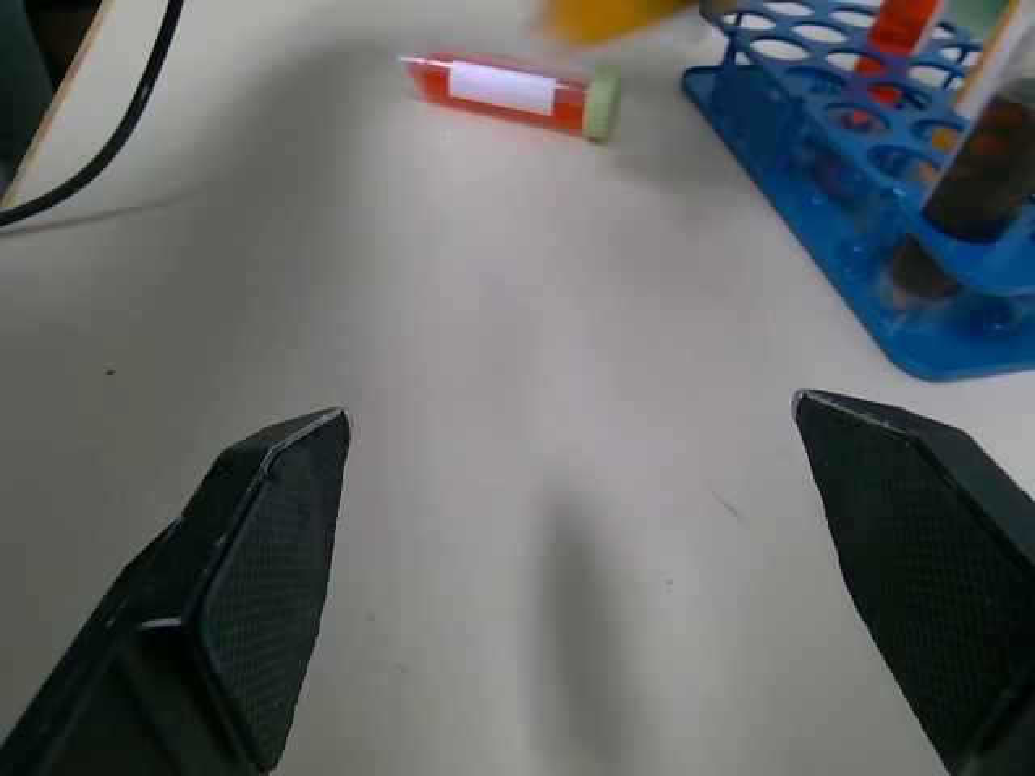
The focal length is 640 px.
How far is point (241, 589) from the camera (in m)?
0.06
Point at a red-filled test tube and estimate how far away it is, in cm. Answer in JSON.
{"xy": [505, 88], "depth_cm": 30.6}
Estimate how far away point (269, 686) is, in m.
0.07
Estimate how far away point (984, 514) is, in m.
0.06
